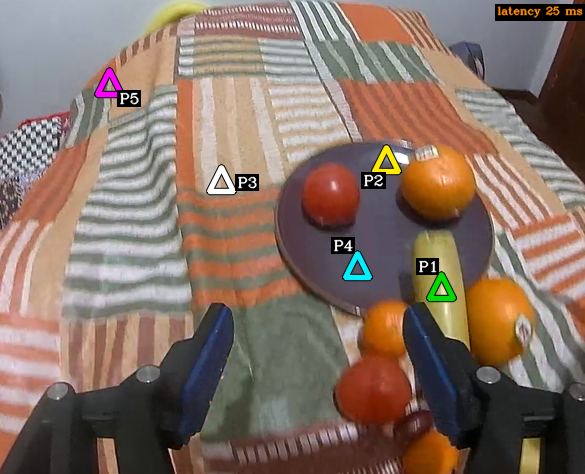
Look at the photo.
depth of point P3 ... 0.318 m.
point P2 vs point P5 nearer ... Point P2.
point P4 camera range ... 0.260 m.
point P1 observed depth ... 0.192 m.
